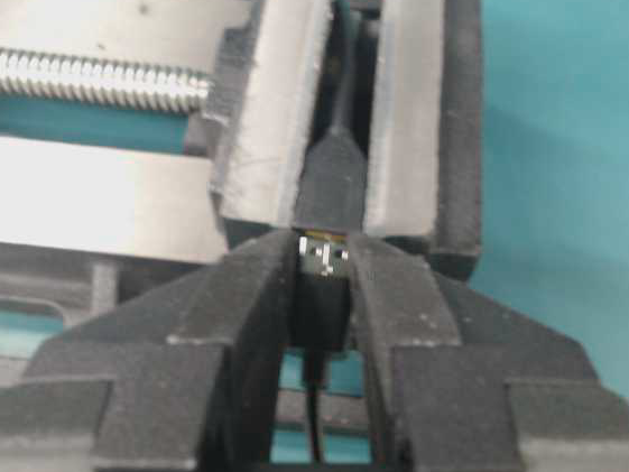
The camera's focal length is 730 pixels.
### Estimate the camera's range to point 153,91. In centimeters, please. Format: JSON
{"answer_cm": 16.6}

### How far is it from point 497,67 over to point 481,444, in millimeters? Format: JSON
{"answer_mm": 172}

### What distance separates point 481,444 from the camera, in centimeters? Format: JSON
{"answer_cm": 7.1}

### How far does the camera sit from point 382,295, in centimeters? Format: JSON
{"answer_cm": 10.7}

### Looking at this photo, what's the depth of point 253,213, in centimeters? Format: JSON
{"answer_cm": 14.6}

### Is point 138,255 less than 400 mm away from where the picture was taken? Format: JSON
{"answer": true}

